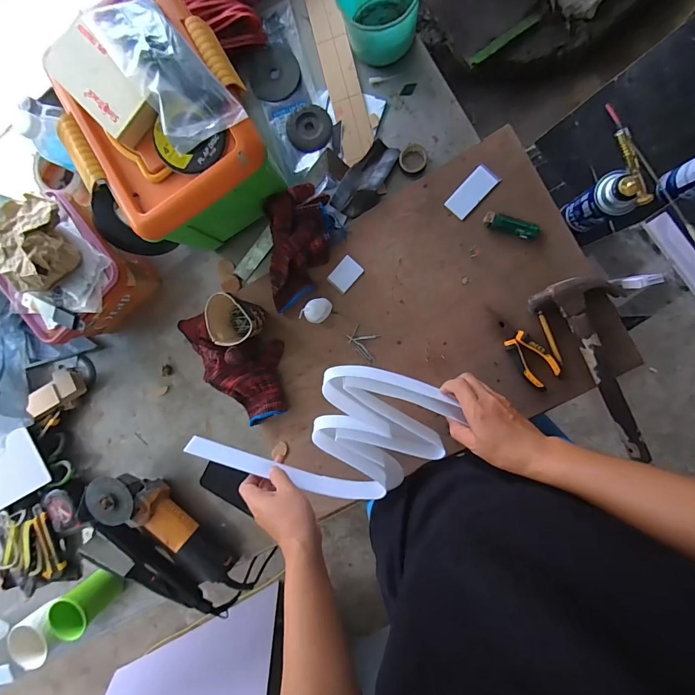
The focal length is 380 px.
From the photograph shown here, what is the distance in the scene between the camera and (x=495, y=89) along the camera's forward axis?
47.67 inches

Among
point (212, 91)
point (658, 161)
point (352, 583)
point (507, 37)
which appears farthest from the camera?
point (352, 583)

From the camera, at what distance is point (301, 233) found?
60.1 centimetres

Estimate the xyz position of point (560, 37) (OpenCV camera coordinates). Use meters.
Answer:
(0.629, -0.915, 1.116)

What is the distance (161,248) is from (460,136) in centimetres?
52.7

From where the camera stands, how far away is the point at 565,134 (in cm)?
74.5

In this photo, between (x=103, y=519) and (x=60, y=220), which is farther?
(x=103, y=519)

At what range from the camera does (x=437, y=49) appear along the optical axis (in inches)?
47.05

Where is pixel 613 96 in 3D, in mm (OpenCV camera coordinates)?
(496, -468, 706)

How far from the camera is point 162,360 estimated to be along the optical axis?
28.00 inches

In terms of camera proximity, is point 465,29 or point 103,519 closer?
point 103,519

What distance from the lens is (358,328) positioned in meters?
0.635

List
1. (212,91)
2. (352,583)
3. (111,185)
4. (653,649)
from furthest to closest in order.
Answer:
1. (352,583)
2. (111,185)
3. (212,91)
4. (653,649)

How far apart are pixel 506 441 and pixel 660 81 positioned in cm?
75.0

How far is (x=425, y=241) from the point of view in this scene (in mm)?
606

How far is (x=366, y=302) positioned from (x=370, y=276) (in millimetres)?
43

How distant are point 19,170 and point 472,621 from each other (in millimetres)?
922

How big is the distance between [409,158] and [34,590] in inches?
41.98

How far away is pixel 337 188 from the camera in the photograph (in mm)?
622

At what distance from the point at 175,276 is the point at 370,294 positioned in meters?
0.368

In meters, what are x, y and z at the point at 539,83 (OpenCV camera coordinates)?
(0.588, -0.811, 1.162)

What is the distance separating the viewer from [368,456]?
0.562 meters

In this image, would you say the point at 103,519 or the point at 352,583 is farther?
the point at 352,583
